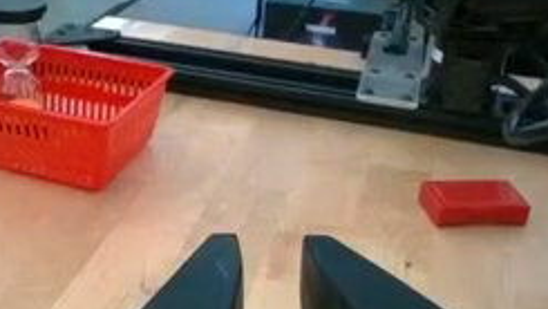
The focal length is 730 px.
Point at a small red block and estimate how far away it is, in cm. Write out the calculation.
Pixel: (459, 202)
Opposite edges: (421, 202), (526, 202)
Size in the image = 526 - 421 = 105 px
Physical size ~ 6.7 cm
Depth = focal length * physical size / size in the image = 730 * 6.7 / 105 = 46.6 cm
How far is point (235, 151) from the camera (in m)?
0.545
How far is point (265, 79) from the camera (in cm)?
63.3
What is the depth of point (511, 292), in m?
0.405
